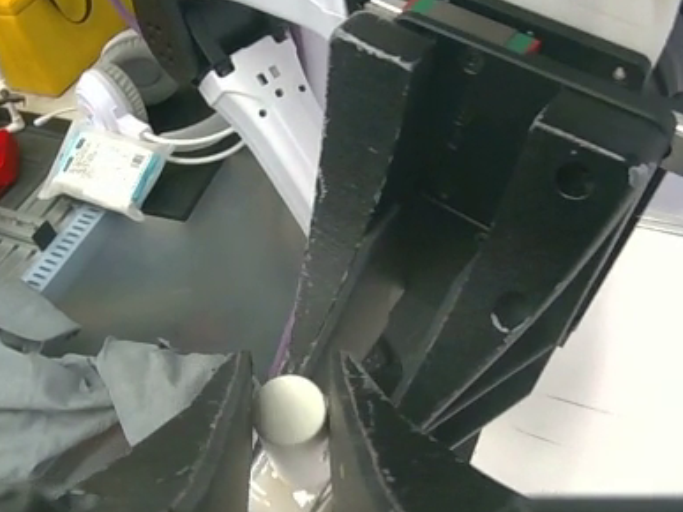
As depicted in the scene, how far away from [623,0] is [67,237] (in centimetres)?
77.0

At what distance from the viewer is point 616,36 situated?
0.141m

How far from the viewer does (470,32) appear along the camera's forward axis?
0.145m

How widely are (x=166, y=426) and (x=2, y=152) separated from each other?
229.5cm

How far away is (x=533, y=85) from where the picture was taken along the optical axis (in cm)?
14.2

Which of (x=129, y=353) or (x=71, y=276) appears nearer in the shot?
(x=129, y=353)

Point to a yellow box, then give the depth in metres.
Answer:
(46, 25), 2.239 metres

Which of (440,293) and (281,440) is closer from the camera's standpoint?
(281,440)

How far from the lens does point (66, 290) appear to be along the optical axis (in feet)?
2.456

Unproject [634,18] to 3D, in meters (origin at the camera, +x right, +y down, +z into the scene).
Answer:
(0.056, -0.045, 0.136)

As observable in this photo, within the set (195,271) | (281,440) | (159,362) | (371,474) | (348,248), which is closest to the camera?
(371,474)

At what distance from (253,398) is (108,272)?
2.181 feet

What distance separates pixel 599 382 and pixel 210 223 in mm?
436

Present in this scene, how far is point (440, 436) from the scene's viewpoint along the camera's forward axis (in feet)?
0.621

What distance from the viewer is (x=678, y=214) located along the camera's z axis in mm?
759

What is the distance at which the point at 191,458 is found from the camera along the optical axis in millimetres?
87

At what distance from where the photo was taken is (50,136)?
2.235 metres

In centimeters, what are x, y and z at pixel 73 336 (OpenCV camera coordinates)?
(-27.7, 8.3, 68.9)
